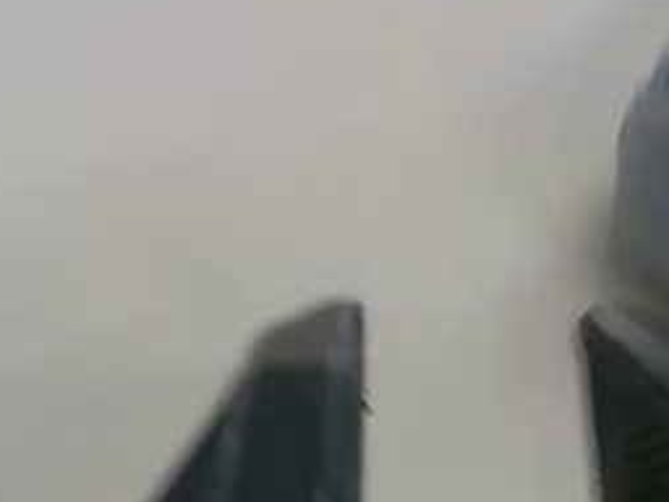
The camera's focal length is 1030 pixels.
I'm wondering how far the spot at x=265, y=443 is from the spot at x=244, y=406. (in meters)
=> 0.005 meters.
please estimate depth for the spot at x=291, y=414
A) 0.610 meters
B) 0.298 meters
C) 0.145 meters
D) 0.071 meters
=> D
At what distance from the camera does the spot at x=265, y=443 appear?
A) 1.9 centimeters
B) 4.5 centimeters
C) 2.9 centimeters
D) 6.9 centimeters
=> D
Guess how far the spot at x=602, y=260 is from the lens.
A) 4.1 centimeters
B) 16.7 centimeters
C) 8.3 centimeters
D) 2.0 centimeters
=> B
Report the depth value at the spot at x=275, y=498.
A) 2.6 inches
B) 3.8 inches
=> A
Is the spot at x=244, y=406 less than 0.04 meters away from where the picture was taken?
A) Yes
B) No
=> B
